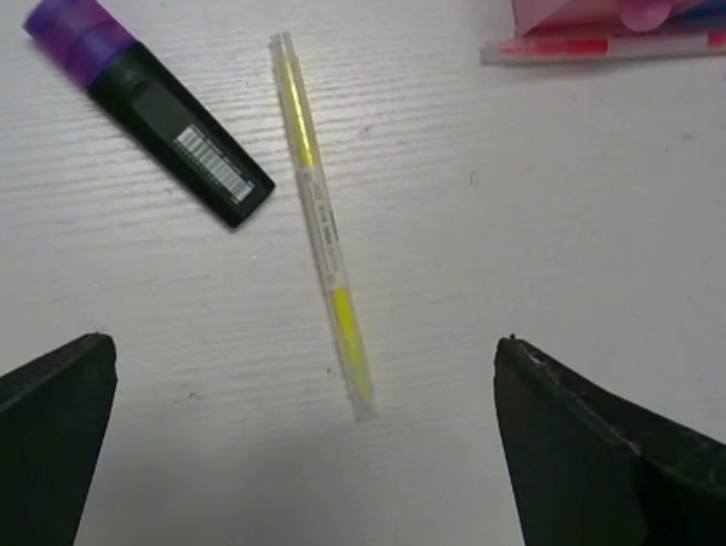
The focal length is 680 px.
(1) What's the distance to the spot at (572, 235) from the camera position?
Solution: 295 mm
(2) Check which of the thin pink stick near (634, 44) and the spot at (193, 129) is farther from the camera.
Solution: The thin pink stick near (634, 44)
(3) How much farther from the camera is the spot at (534, 366) than the spot at (19, 505)?
Solution: 21 mm
(4) Point to the purple marker, then give the depth in millimeters.
Solution: (146, 105), 242 mm
(5) Locate the thin yellow stick and estimate the distance from the camera (millimeters).
Solution: (322, 226), 268 mm
